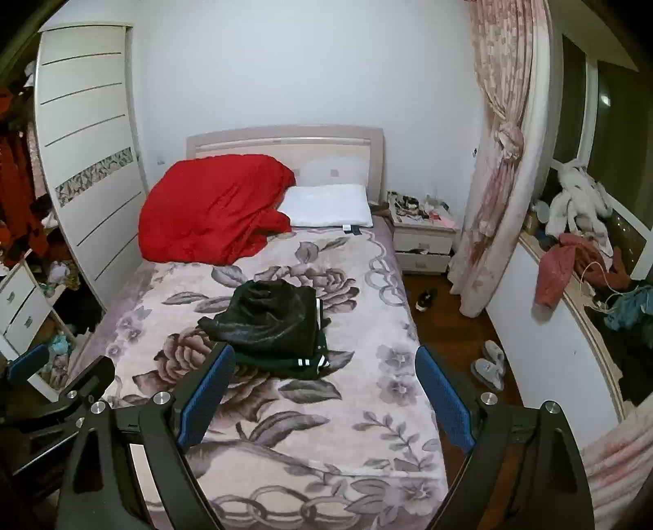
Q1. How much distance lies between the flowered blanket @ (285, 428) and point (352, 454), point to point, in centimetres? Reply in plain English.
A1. Point (352, 454) lies at a distance from the flowered blanket @ (285, 428) of about 25.7 cm.

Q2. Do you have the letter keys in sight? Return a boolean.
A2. false

